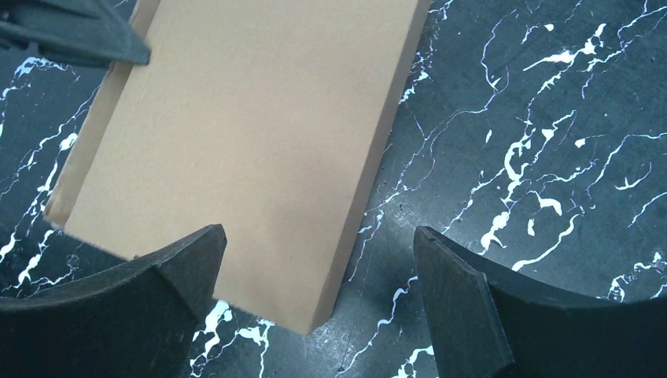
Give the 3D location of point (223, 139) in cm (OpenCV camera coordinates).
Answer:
(-6.9, -3.3, 21.3)

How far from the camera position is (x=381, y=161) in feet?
0.817

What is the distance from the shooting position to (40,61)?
1.117 feet

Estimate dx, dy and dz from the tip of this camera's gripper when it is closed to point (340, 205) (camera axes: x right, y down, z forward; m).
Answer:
(0.011, -0.010, 0.044)

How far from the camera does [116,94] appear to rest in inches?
9.40

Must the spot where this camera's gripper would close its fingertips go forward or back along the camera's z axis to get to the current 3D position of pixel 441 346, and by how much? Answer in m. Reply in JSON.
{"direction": "back", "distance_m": 0.036}

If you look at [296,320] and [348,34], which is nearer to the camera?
[296,320]

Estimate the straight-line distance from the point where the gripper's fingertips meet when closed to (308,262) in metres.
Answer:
0.047

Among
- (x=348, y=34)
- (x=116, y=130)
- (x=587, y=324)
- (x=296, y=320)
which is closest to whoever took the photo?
(x=587, y=324)

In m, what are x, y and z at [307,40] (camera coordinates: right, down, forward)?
(-0.017, -0.096, 0.214)

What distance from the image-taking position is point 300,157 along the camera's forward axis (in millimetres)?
202

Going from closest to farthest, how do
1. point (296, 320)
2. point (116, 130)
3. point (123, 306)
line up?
point (123, 306)
point (296, 320)
point (116, 130)

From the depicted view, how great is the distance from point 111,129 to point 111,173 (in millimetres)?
32

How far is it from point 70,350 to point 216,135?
168 mm

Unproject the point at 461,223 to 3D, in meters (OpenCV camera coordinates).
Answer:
(0.089, 0.021, 0.238)

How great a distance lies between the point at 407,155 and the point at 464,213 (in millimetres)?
57

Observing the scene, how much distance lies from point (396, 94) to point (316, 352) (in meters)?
0.186

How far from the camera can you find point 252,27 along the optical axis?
224 mm

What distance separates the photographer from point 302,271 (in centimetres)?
19.0

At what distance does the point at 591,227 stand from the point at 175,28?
1.025ft

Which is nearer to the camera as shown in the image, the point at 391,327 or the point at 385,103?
the point at 385,103

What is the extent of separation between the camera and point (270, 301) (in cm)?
19.0

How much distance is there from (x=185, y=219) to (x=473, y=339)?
0.583ft

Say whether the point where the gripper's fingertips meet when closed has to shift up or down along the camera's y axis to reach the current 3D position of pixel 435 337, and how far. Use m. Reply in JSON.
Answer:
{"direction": "down", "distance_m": 0.034}

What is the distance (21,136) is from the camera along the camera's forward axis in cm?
32.7

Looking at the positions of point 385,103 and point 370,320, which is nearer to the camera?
point 385,103

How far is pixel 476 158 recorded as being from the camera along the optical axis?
24.3cm
